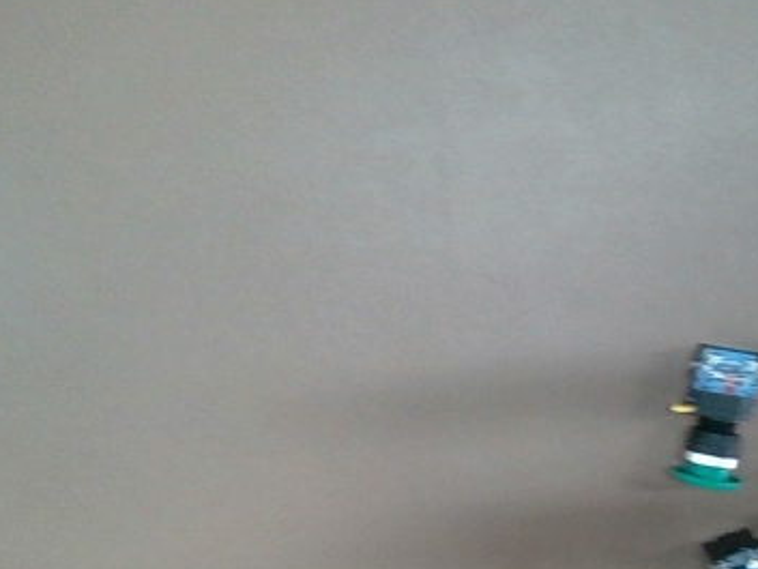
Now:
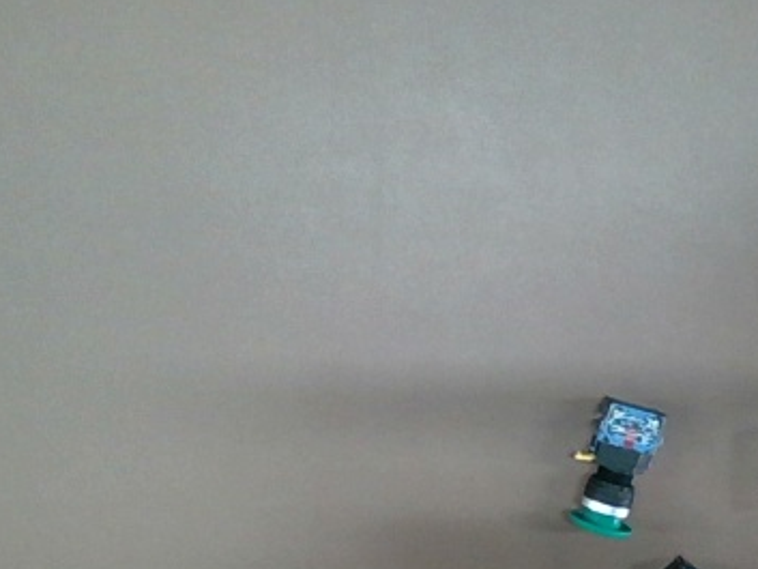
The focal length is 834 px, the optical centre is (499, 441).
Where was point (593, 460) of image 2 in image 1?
[693, 411]
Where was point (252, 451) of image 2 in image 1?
[343, 437]
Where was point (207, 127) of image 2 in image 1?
[266, 115]
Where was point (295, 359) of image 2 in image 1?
[376, 339]
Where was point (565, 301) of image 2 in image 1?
[647, 248]
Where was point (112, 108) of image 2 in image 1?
[174, 109]
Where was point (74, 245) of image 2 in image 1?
[151, 251]
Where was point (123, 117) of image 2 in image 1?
[185, 116]
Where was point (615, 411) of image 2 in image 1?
[711, 356]
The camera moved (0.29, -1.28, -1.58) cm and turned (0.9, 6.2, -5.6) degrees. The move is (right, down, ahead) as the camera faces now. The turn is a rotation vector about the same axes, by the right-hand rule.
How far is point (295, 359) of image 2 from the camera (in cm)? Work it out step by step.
In image 1: (376, 339)
Lens distortion: small
Without the rotation = (376, 339) rotated by (-0.9, -6.2, 5.6) degrees = (293, 334)
Parallax in y = 334 − 359 = -25 px
Pixels from centre = 334 − 441 = -107 px
Depth = (focal length × move down − pixels from centre × move ahead) / parallax = (834 × (-1.28) − (-107) × (-1.58)) / (-25) = (-1067.52 − 169.06) / (-25) = -1236.58 / (-25) = 49.5 cm
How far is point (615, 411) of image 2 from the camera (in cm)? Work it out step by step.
In image 1: (711, 356)
Lens distortion: small
Without the rotation = (711, 356) rotated by (-0.9, -6.2, 5.6) degrees = (623, 387)
Parallax in y = 387 − 411 = -24 px
Pixels from centre = 387 − 441 = -54 px
Depth = (focal length × move down − pixels from centre × move ahead) / parallax = (834 × (-1.28) − (-54) × (-1.58)) / (-24) = (-1067.52 − 85.32) / (-24) = -1152.84 / (-24) = 48.0 cm
